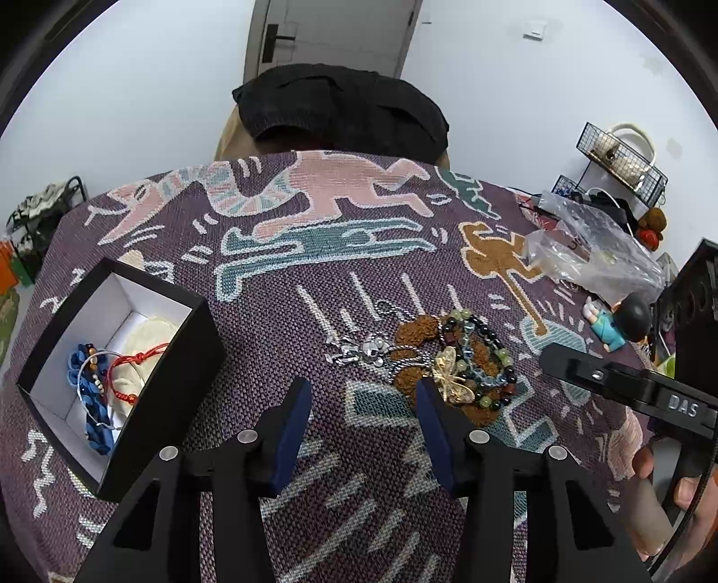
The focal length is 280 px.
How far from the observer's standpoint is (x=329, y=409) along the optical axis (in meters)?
0.16

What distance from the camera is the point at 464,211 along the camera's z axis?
14.86 inches

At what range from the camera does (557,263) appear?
0.29 m

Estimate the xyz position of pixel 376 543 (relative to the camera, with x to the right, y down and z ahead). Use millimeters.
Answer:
(9, 130, 115)

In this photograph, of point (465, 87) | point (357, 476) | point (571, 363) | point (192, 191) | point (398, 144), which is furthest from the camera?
point (465, 87)

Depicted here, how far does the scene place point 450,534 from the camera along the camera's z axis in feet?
0.40

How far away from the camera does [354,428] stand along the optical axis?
15.9cm

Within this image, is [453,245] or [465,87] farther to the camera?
[465,87]

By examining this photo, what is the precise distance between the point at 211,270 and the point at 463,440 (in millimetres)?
226

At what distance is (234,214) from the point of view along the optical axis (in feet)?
0.88

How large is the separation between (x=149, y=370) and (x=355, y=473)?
0.14 meters

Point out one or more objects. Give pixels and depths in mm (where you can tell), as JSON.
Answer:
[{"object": "small figurine", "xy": [618, 320]}, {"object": "silver chain", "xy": [365, 352]}, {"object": "black garment", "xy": [340, 108], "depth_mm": 458}, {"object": "wire rack", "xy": [623, 155]}, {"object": "crumpled clear plastic bag", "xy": [587, 251]}, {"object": "open black box", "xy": [113, 363]}]

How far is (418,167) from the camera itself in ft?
1.26

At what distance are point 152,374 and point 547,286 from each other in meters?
0.41

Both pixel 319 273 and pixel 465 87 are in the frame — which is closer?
pixel 319 273

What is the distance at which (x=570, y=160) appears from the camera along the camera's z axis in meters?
0.61

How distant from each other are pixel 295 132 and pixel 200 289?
410 mm

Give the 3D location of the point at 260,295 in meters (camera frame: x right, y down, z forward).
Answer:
(-0.080, -0.013, 0.208)
